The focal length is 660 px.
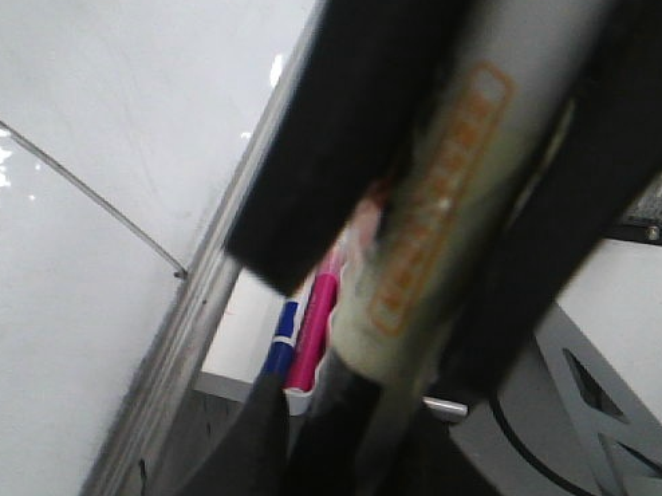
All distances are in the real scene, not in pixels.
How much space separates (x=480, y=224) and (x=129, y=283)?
0.18 metres

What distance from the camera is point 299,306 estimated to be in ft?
1.46

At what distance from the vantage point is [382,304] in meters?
0.08

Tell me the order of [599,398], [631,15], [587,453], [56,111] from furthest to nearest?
[587,453] > [599,398] > [56,111] > [631,15]

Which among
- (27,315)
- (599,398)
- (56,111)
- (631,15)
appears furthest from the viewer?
(599,398)

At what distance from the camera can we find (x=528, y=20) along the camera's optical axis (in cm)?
7.1

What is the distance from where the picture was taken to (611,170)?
61mm

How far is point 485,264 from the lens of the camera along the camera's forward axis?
74 millimetres

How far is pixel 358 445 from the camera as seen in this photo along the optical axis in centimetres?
9.1

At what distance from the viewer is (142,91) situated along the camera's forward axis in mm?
261

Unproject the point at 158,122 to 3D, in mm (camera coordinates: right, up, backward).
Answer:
(-69, 50, -263)

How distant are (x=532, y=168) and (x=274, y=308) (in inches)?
15.38

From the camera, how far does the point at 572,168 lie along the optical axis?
0.202ft

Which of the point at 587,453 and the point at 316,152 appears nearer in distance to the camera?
the point at 316,152

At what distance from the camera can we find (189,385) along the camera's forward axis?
23.0 centimetres

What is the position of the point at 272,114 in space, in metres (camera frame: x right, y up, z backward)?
(-0.029, 0.066, -0.326)

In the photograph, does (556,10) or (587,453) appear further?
(587,453)

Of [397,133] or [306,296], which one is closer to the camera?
[397,133]

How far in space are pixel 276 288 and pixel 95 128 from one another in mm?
187

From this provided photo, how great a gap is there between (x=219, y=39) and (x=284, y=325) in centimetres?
19.6

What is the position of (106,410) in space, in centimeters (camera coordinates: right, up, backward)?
(-7.0, -5.1, -20.9)

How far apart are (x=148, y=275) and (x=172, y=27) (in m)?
0.12

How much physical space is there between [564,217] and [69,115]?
0.681ft
